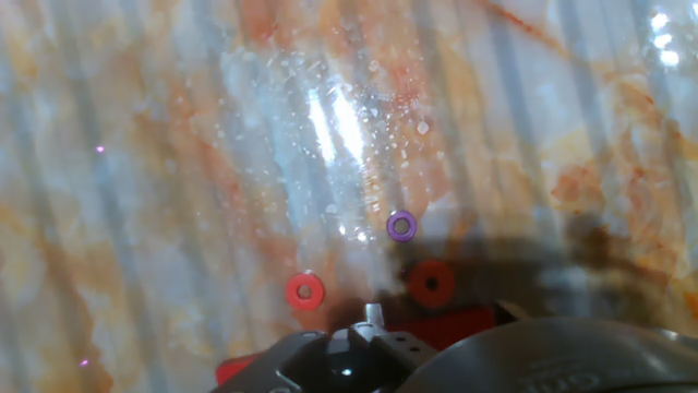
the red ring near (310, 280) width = 2.4 centimetres
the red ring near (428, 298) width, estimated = 3.0 centimetres
